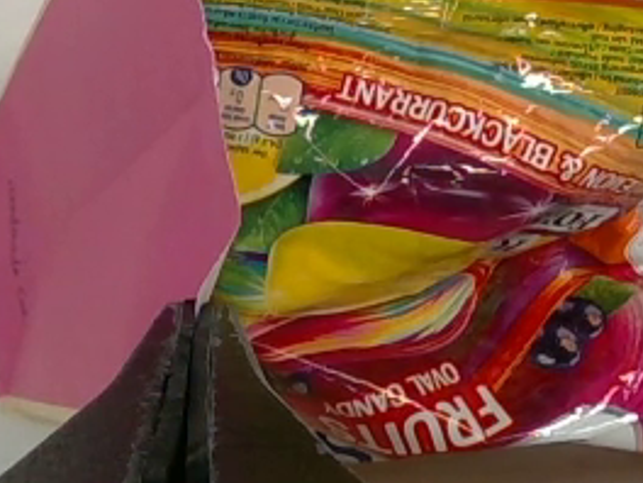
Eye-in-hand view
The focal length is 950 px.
### camera to the orange packet near [483, 223] distance pls
Answer in a sentence.
The orange packet near [483, 223] is at a depth of 17.3 centimeters.

### For this image, determine the depth of the spot at [614, 169]. Answer in a sentence.
The estimated depth of the spot at [614, 169] from the camera is 17.3 centimeters.

### Say the depth of the spot at [171, 423]. Answer in a sentence.
Measured from the camera, the spot at [171, 423] is 10.0 centimeters away.

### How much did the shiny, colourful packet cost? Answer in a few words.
Can't tell from the photo.

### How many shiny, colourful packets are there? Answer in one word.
One

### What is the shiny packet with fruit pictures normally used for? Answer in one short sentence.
It is used to hold fruit-flavoured candy.

### Under 40 centimeters from the camera, the spot at [520, 289]? (yes/no)
yes

